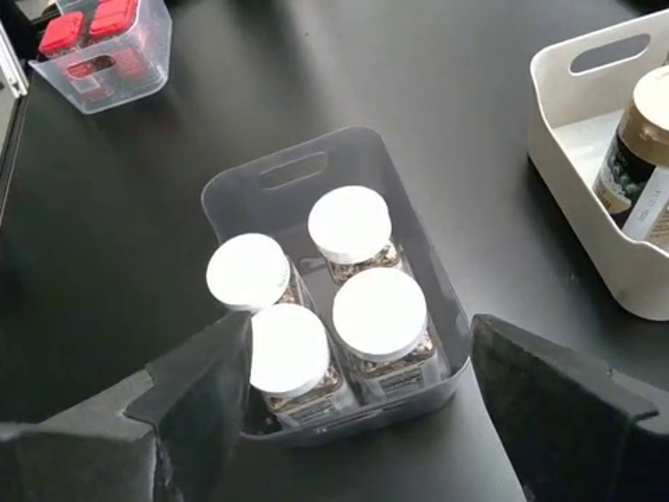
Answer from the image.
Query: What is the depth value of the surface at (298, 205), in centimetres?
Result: 37.7
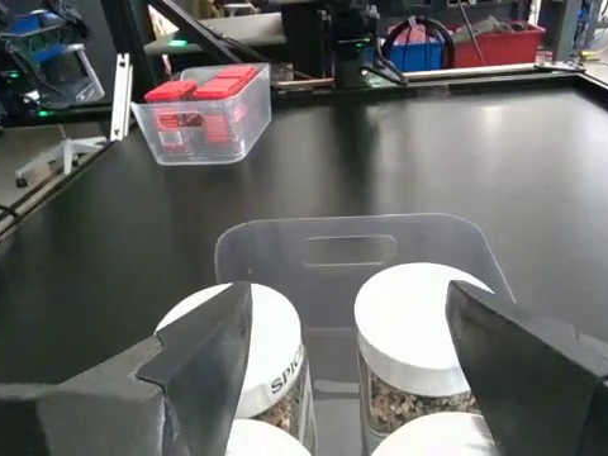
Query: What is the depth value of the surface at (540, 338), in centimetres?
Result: 6.9
